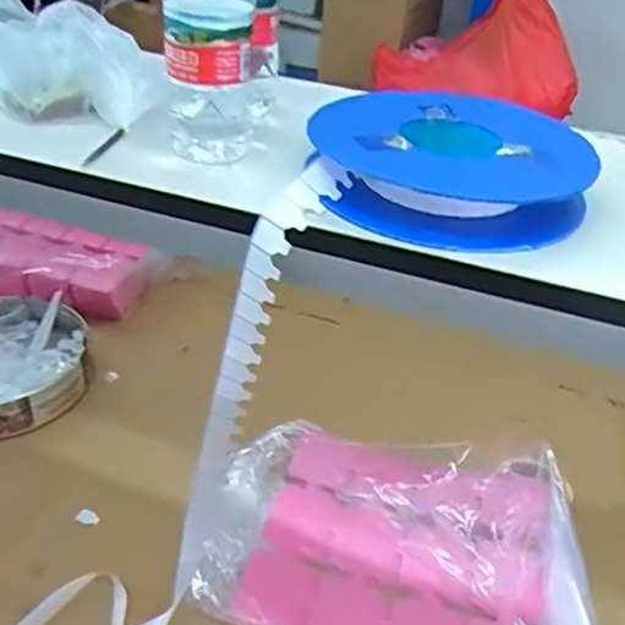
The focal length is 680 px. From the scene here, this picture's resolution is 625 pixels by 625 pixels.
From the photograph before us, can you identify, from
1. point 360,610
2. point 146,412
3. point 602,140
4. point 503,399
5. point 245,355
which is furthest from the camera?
point 503,399

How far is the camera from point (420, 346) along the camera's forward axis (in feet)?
3.83

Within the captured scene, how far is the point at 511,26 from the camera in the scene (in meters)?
2.08

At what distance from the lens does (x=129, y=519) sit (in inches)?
33.05

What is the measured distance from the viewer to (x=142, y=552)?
0.81 meters

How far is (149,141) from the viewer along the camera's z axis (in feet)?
1.73

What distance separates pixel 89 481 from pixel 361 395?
54.0 centimetres

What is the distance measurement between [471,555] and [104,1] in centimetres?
252.9

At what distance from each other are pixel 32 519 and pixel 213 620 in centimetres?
26.1

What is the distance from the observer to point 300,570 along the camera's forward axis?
30.28 inches

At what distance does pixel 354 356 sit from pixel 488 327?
24.1 cm

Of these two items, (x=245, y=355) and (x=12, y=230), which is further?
(x=12, y=230)

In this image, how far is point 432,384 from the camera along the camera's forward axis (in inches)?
47.24

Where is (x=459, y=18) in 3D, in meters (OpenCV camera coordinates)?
(0.560, -1.120, 2.639)

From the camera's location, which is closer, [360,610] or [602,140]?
[602,140]

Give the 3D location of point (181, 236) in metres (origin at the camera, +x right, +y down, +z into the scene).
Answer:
(-0.097, -0.056, 0.507)

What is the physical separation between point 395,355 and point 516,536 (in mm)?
454

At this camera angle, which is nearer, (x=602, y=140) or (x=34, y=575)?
(x=602, y=140)

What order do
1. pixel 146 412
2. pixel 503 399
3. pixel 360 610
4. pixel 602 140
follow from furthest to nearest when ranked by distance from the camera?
pixel 503 399
pixel 146 412
pixel 360 610
pixel 602 140

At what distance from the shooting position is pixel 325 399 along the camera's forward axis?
1272mm

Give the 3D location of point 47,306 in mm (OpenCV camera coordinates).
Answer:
(-437, -10, 1116)

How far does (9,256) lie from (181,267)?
0.29 meters

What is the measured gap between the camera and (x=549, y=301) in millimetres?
436
